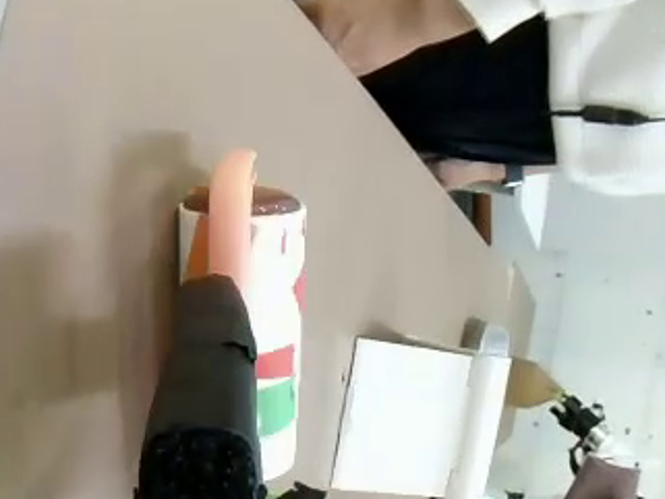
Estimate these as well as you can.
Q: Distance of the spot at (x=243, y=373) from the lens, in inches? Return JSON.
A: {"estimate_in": 5.9}
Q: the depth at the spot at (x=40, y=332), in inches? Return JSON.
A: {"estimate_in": 8.0}
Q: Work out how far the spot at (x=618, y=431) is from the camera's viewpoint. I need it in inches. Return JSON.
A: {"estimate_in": 147.9}
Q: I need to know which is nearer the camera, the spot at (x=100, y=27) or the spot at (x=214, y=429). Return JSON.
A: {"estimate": "spot at (x=214, y=429)"}
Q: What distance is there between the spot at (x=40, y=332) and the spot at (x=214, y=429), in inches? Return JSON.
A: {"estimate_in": 4.1}
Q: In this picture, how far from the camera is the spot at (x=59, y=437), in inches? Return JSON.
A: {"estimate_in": 8.5}
